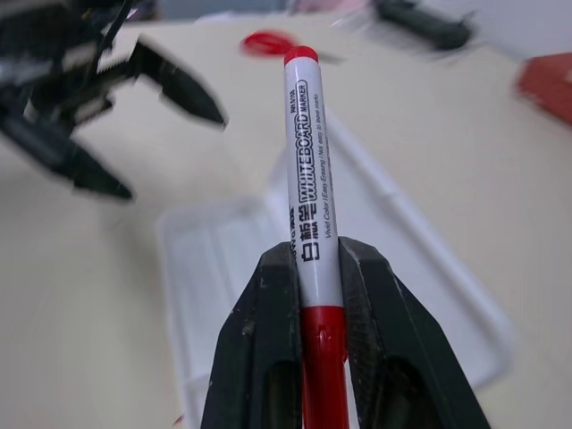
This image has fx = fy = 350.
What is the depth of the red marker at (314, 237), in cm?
9.1
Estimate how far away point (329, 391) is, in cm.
7.6
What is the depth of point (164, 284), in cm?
24.2
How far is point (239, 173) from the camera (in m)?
0.329
